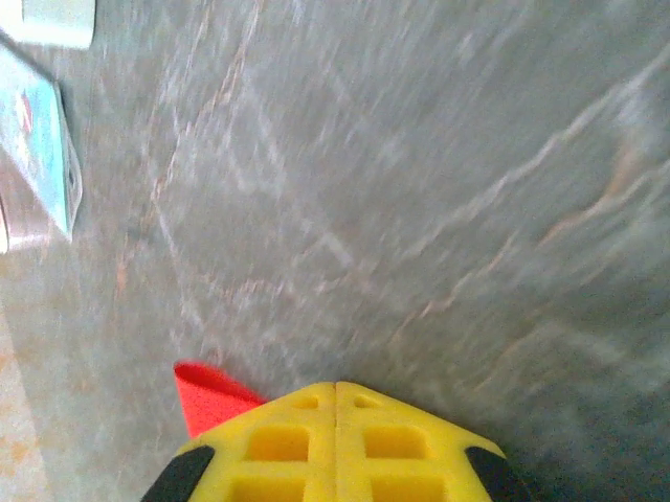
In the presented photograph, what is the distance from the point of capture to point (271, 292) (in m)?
0.106

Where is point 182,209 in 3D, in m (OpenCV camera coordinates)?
(-0.051, -0.012, 0.132)

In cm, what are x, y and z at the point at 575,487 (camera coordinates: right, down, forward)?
(3.6, 3.6, 6.1)

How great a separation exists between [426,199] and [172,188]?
3.80 inches

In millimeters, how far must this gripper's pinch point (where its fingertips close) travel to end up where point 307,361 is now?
13

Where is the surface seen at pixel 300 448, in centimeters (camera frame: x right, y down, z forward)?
(-0.7, 3.5, 7.1)

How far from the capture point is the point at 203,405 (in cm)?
13.5

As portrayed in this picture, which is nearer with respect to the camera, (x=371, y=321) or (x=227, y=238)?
(x=371, y=321)

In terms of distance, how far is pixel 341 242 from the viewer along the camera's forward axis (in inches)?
3.35

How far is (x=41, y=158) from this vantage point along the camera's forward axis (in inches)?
8.95

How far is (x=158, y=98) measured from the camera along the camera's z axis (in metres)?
0.129

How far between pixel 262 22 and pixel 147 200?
0.287 feet

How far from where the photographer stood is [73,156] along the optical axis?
201mm

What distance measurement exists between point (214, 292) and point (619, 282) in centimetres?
10.7

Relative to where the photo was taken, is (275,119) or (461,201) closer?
(461,201)

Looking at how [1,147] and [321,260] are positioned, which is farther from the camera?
[1,147]

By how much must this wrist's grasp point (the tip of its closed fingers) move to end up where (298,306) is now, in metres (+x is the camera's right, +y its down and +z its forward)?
(-0.010, -0.021, 0.006)

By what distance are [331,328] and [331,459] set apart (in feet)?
0.114

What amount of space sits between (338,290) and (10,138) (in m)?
0.294

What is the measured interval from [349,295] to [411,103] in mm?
40

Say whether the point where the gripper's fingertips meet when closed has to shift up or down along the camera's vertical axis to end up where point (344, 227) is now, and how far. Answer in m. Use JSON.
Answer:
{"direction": "up", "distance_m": 0.039}

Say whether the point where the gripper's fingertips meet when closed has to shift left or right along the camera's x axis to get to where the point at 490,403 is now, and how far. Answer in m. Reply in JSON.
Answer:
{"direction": "right", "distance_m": 0.025}

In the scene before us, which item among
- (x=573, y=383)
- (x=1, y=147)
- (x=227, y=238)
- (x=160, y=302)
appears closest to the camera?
(x=573, y=383)

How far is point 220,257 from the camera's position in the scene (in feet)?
0.398

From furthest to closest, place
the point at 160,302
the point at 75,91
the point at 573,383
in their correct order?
the point at 75,91
the point at 160,302
the point at 573,383

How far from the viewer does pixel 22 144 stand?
247 millimetres

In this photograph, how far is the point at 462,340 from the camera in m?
0.070
